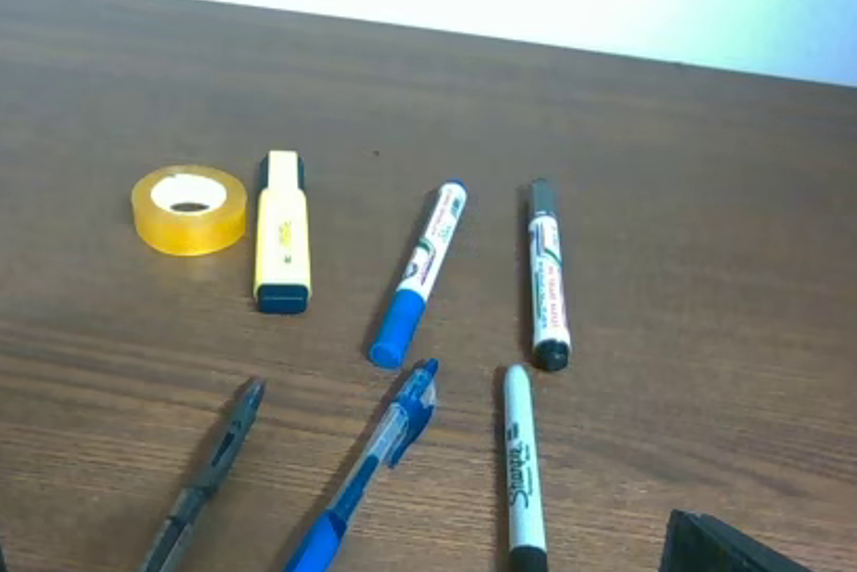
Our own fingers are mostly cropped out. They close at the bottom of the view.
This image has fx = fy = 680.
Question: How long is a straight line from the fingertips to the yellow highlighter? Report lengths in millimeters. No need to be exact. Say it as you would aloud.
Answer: two hundred twenty millimetres

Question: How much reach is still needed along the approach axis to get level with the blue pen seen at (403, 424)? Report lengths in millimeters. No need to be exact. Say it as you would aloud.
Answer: one hundred fifty-two millimetres

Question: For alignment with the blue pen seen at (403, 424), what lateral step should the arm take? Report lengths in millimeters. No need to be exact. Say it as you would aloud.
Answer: twenty-four millimetres to the right

